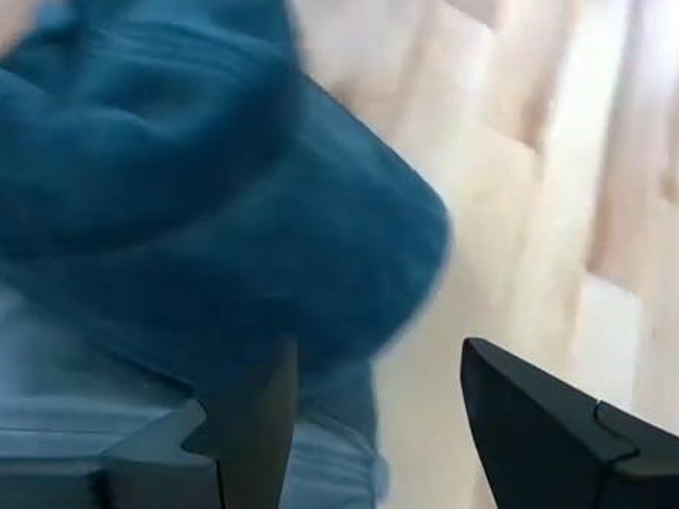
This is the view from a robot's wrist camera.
I need to know whether the blue hat at (134,164) is less than 20 cm from the hand's fingertips. True or false? Answer: true
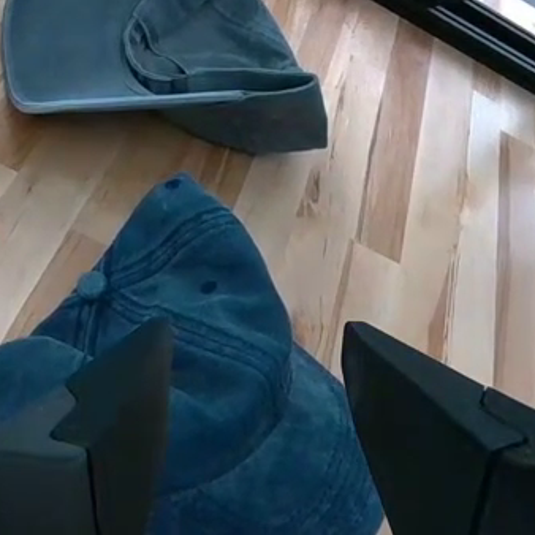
I need to know whether the blue-grey hat at (130,38) is less than 17 cm from the hand's fingertips. True or false? Answer: false
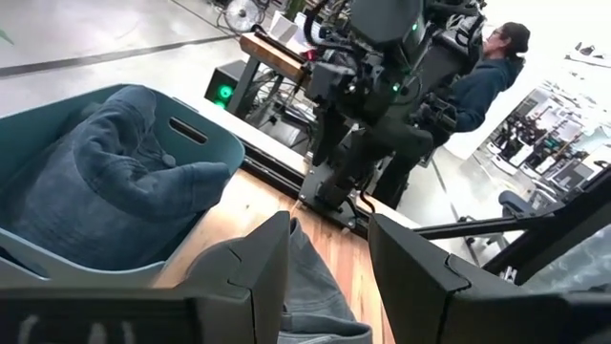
I need to know whether the denim-like fabric at (100,201) is less than 10 cm from the hand's fingertips. True or false? Answer: false
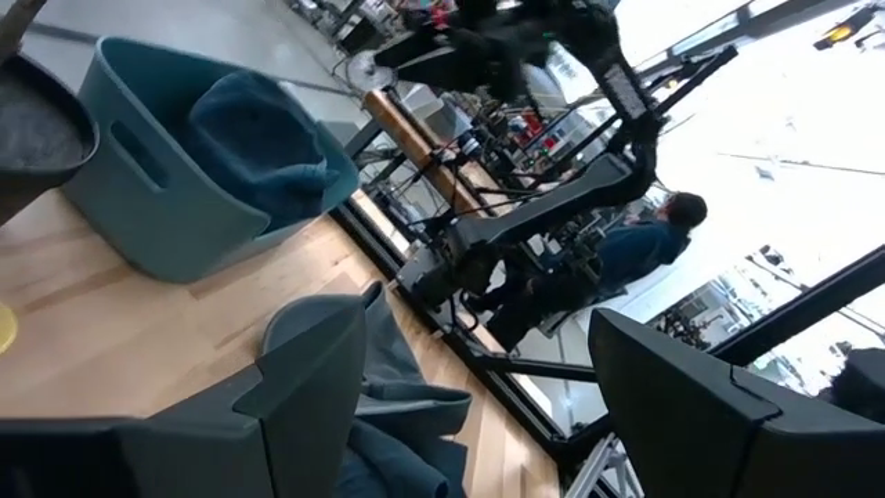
I need to know whether the blue bin at (183,230) is less than 13 cm from the hand's fingertips. True or false? Answer: false
